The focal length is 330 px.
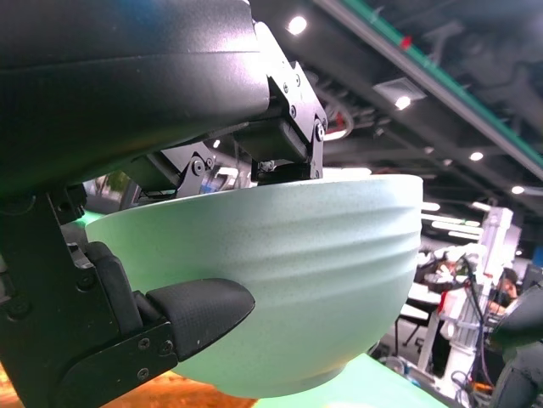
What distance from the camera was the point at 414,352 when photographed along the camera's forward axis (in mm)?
3250

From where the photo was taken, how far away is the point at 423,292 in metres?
2.77

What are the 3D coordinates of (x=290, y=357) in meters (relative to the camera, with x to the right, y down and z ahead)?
(0.005, 0.058, 0.127)

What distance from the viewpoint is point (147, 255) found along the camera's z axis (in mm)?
113

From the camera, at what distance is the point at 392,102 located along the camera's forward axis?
4.28m

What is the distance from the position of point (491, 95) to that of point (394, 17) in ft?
5.09

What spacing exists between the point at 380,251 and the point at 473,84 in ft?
14.59

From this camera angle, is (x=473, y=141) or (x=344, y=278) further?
(x=473, y=141)

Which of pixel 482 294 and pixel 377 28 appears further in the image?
pixel 377 28

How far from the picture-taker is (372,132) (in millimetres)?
5014

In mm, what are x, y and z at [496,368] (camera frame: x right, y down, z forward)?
(1450, 1077, 2173)

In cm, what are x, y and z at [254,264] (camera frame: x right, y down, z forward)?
(-0.8, 2.1, 11.6)

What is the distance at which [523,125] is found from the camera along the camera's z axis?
4.12 meters

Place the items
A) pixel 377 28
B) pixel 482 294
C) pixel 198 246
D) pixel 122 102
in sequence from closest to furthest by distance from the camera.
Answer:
pixel 122 102 < pixel 198 246 < pixel 482 294 < pixel 377 28

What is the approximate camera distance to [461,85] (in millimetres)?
3816

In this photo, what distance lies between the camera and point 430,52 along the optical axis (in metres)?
3.54

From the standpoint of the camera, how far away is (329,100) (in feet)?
15.20

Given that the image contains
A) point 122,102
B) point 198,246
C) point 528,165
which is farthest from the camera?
point 528,165

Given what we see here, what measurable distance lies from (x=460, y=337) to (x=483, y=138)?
311.6cm

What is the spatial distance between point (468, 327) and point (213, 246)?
2744mm

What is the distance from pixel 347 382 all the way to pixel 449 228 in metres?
5.22

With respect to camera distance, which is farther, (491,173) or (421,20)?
(491,173)
